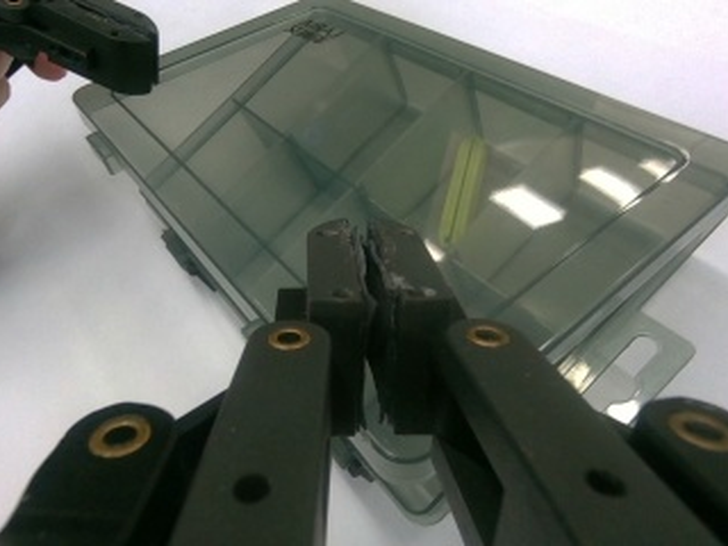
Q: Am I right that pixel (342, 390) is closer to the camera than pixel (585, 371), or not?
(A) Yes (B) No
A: A
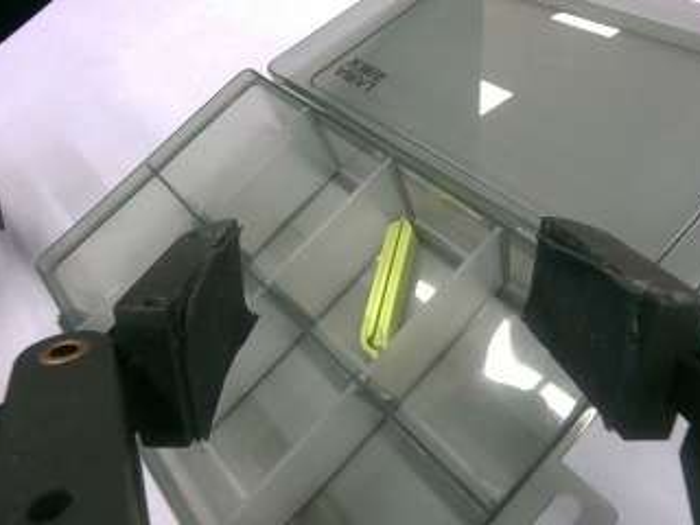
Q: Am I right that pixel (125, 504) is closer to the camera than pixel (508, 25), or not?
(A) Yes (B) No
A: A
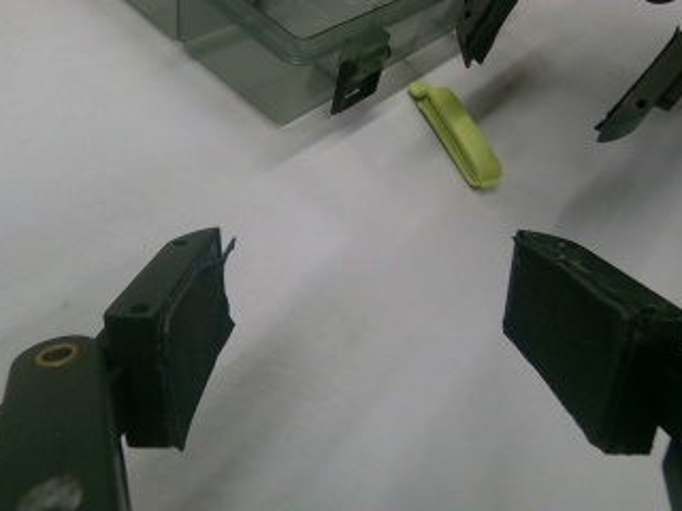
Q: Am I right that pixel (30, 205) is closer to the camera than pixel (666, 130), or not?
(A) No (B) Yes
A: B
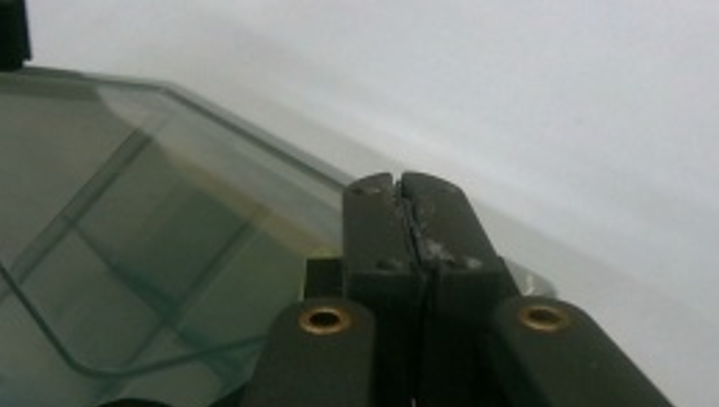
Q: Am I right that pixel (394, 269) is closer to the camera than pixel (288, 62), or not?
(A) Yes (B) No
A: A
